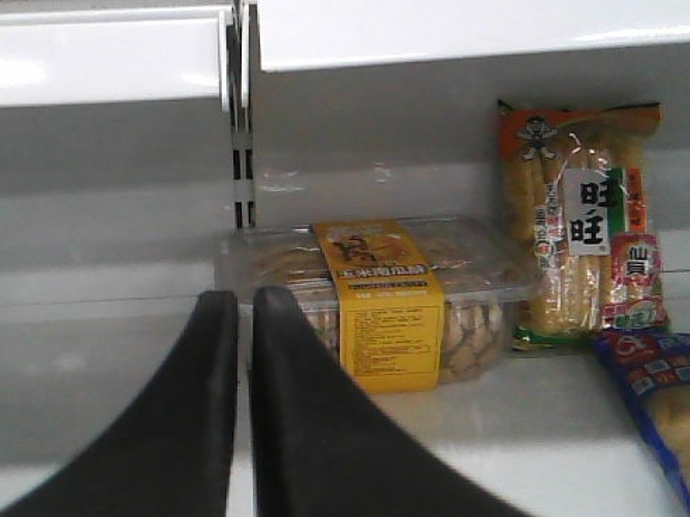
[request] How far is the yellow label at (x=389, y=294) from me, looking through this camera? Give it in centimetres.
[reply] About 48.8 cm
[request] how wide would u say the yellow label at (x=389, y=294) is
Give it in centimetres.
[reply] About 7.3 cm
